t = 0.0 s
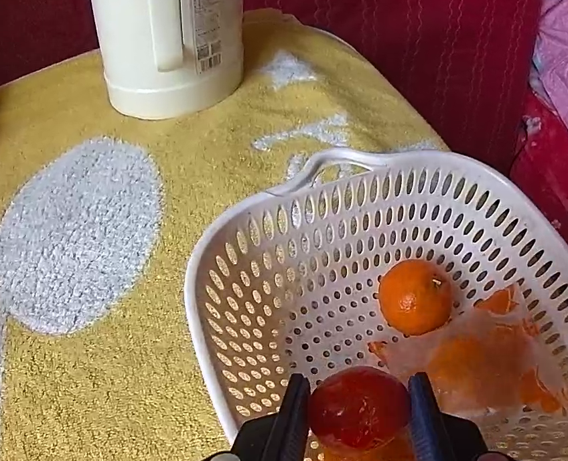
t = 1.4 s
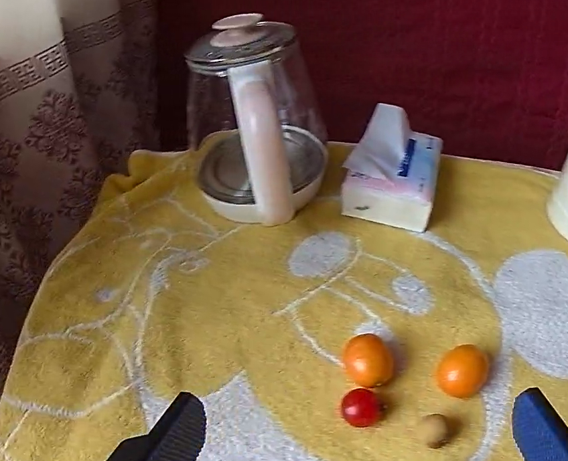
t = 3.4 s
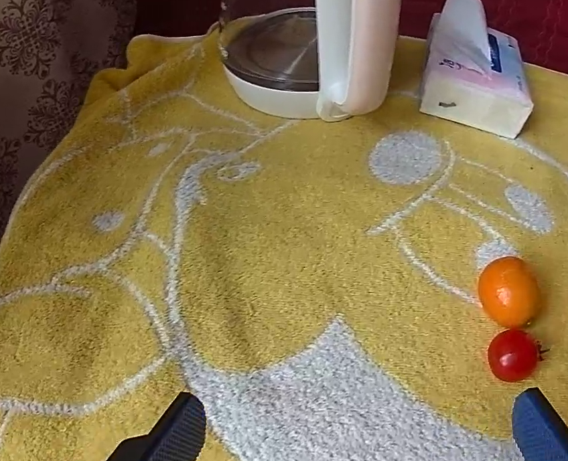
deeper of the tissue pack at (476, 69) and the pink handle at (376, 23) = The tissue pack.
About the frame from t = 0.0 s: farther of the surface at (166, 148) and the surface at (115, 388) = The surface at (166, 148).
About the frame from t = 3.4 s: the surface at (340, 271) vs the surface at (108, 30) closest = The surface at (340, 271).
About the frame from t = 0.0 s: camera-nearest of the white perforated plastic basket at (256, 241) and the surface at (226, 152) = The white perforated plastic basket at (256, 241).
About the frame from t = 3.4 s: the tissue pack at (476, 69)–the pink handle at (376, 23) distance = 12.9 centimetres.
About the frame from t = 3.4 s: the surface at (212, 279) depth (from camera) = 23.5 centimetres.
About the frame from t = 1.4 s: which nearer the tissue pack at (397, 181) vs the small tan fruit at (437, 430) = The small tan fruit.
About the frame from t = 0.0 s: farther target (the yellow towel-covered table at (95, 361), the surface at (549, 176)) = The surface at (549, 176).
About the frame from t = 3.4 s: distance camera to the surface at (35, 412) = 18.9 centimetres.
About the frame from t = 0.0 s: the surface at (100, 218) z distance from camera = 25.2 centimetres.
